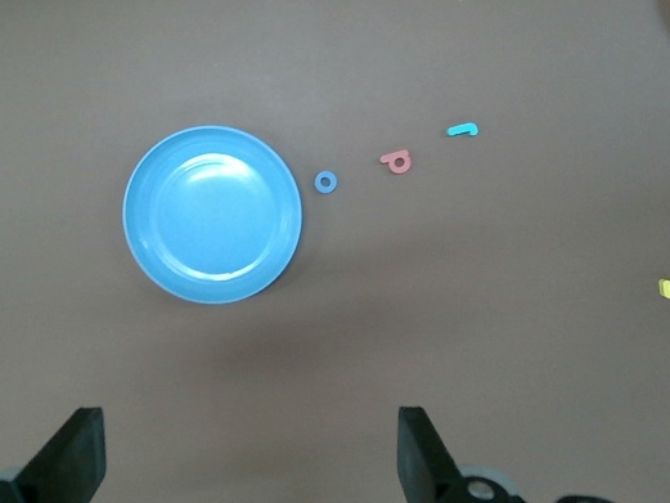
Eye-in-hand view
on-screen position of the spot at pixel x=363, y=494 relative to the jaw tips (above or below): Below
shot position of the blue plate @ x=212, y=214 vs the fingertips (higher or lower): Higher
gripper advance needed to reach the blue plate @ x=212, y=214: 16.2 in
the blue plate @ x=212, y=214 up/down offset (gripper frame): Up by 1.7 in
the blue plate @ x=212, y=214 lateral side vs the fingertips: Left
